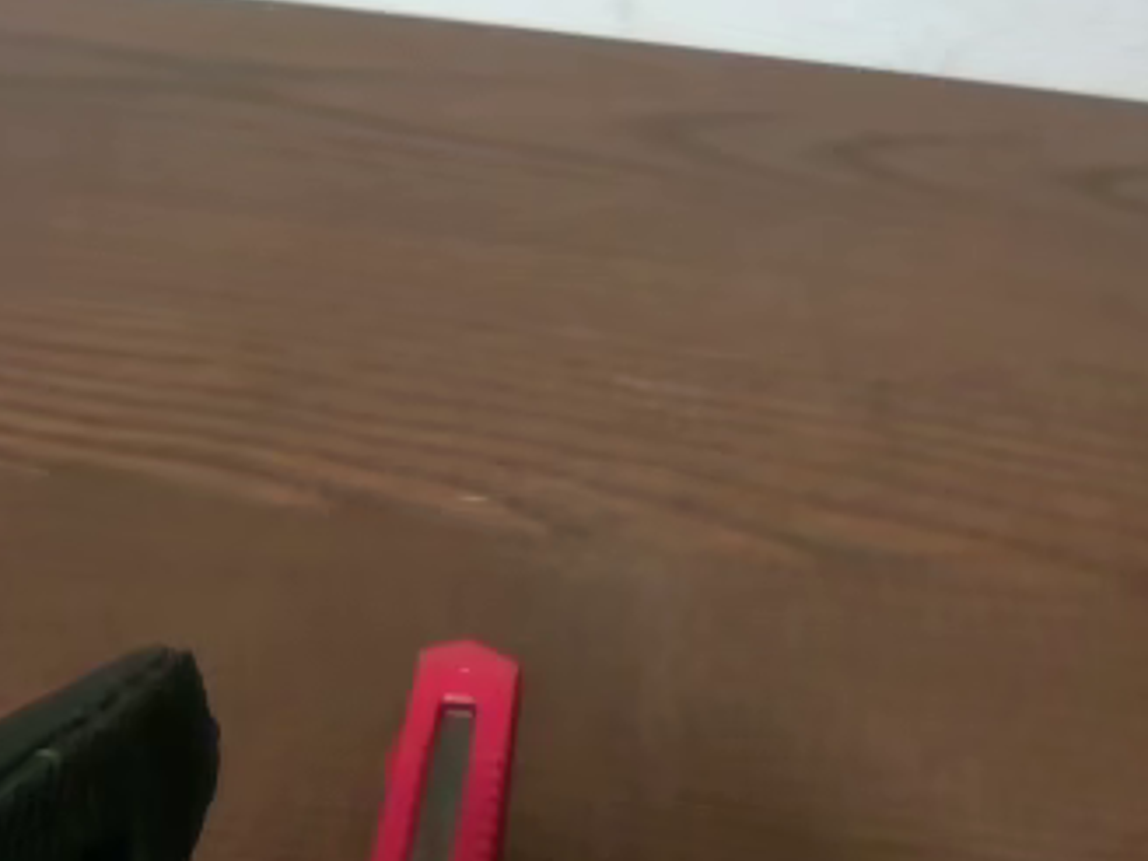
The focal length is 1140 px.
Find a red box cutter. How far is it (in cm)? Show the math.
Position in the image: (435, 852)
Edges: (388, 786), (502, 808)
Size in pixels = √((502 - 388)² + (808 - 786)²) = 116 px
Physical size ≈ 2.5 cm
Distance = focal length · physical size / size in pixels = 1140 · 2.5 / 116 = 24.6 cm
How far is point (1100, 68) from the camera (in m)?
0.578
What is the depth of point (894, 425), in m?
0.366
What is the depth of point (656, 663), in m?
0.282
